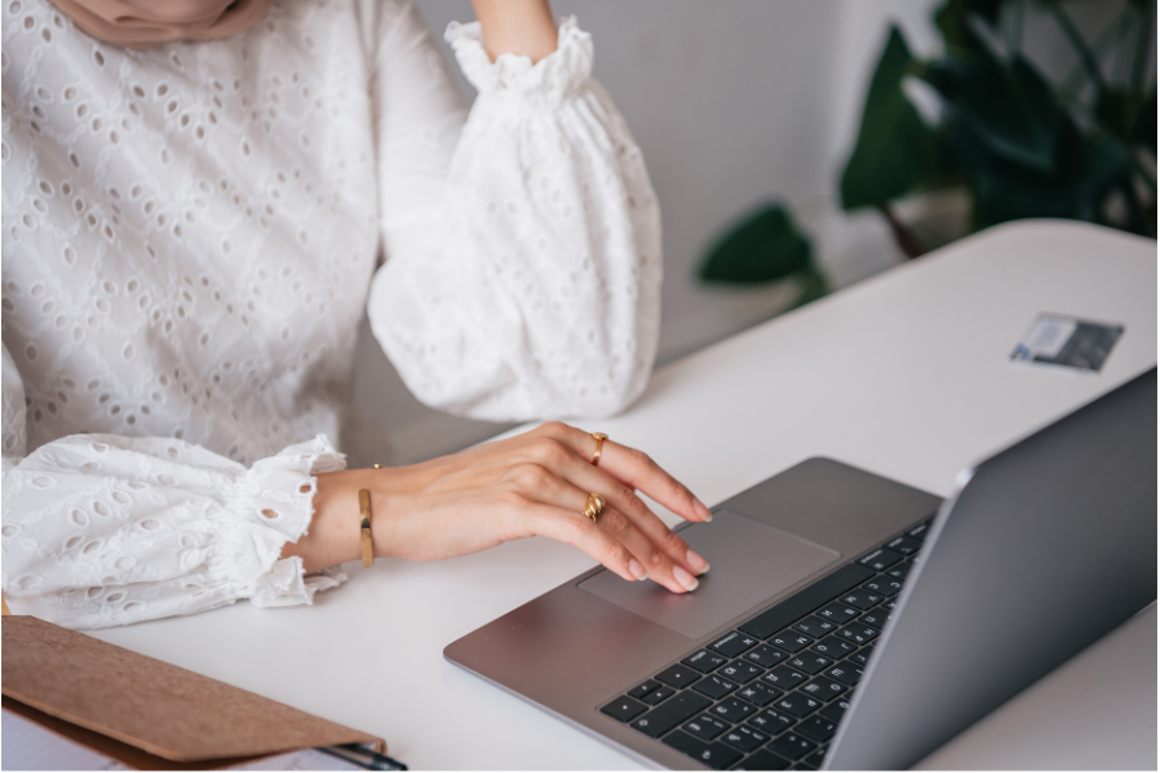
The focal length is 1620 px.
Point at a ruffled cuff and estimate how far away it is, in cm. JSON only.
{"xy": [274, 526], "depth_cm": 89.4}
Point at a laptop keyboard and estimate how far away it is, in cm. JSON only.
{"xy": [778, 673], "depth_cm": 77.3}
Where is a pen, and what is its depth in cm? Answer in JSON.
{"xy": [365, 758], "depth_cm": 72.8}
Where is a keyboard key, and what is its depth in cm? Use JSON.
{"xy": [806, 601], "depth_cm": 83.4}
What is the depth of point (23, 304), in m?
1.04
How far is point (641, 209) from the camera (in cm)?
115.5
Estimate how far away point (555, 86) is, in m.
1.10
